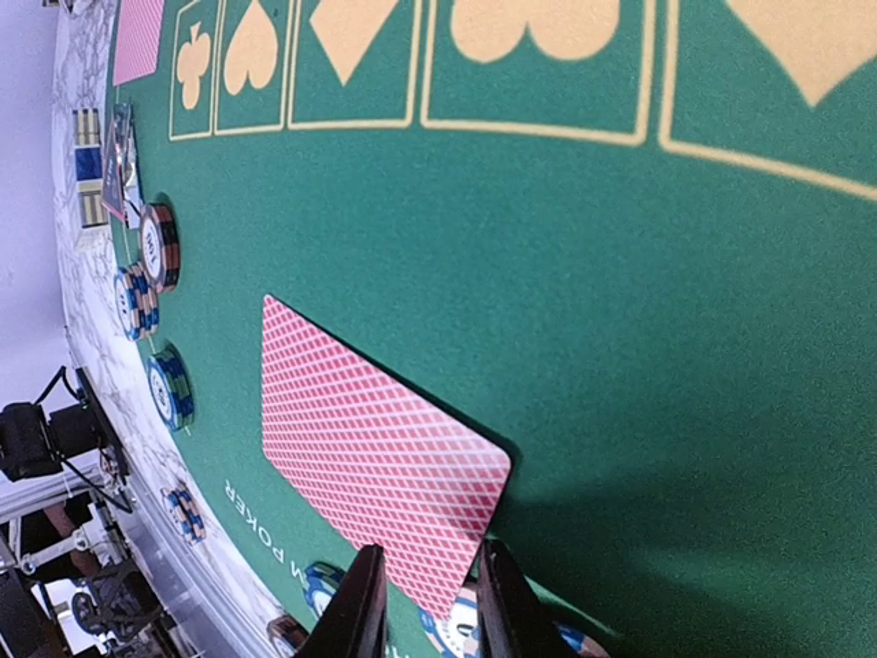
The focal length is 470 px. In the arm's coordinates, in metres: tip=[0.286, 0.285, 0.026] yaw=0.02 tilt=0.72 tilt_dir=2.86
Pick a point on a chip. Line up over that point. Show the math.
Chip: pixel (324, 579)
Going straight down, the gripper lands at: (463, 539)
Offset right in the picture ≈ -0.057 m
Offset up in the picture ≈ -0.050 m
Picture right, in the arm's axes = (cos(yaw), sin(yaw)) = (cos(0.02), sin(0.02)) = (1.000, 0.020)
Picture up, in the arm's axes = (-sin(yaw), cos(yaw)) = (-0.020, 1.000)
Move = offset right · picture right + offset up · picture up = -0.057 · (1.000, 0.020) + (-0.050) · (-0.020, 1.000) = (-0.056, -0.051) m
Goal = tip + move = (0.286, 0.285) + (-0.056, -0.051) = (0.230, 0.234) m
Length of the move = √((-0.056)² + (-0.051)²) = 0.076 m
Already lined up (within 0.02 m)? 0.076 ≥ 0.02, so no
